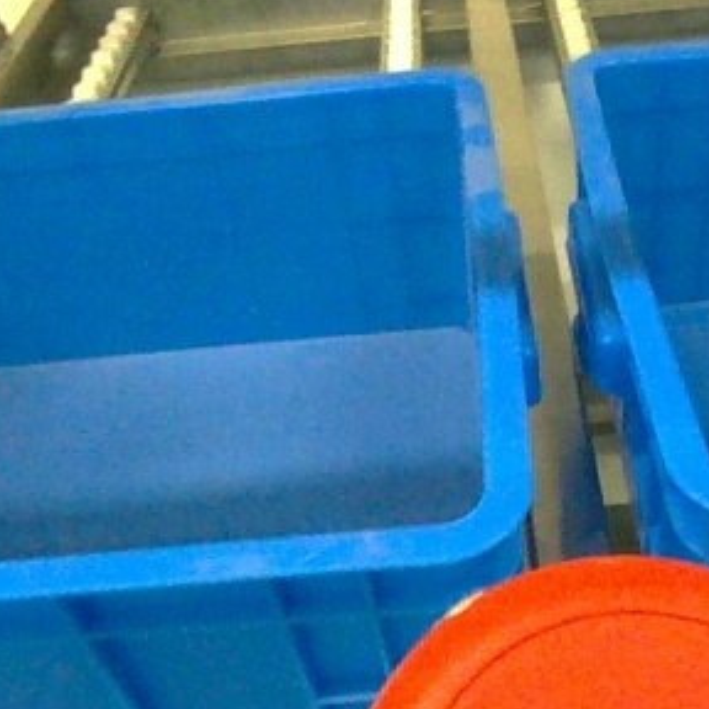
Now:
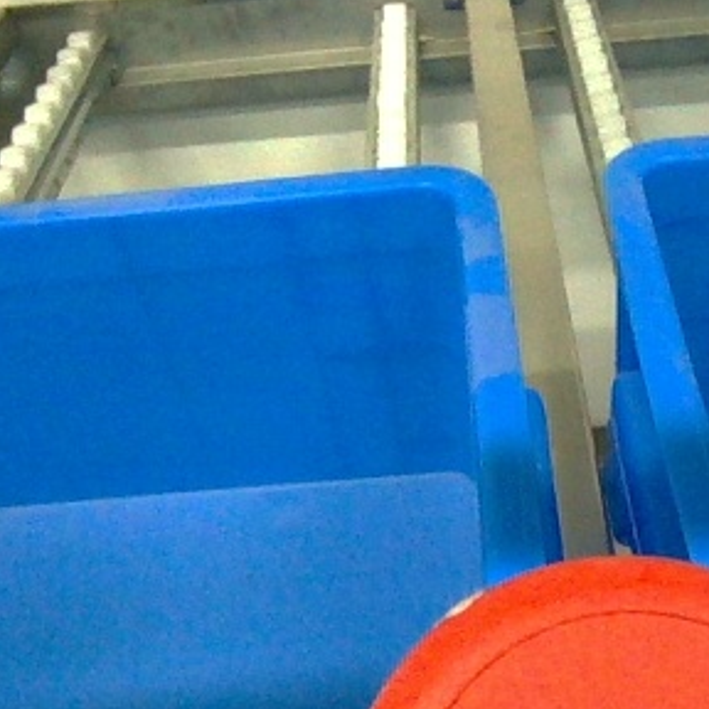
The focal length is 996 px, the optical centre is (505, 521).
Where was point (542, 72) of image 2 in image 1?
[531, 44]
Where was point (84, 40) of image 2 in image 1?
[130, 14]
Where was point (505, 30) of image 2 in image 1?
[498, 2]
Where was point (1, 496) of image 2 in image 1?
[94, 348]
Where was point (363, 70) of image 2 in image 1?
[374, 41]
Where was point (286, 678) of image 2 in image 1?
[324, 470]
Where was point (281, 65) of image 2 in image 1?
[302, 38]
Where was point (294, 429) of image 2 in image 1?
[328, 289]
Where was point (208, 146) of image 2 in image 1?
hidden
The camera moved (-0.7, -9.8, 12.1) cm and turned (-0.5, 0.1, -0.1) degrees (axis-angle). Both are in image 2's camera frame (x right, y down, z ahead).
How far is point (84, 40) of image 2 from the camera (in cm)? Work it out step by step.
In image 1: (130, 14)
Lens distortion: too large to triangulate
Depth ~ 89.0 cm
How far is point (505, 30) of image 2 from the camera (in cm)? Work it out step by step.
In image 1: (498, 2)
Lens distortion: too large to triangulate
Depth ~ 80.6 cm
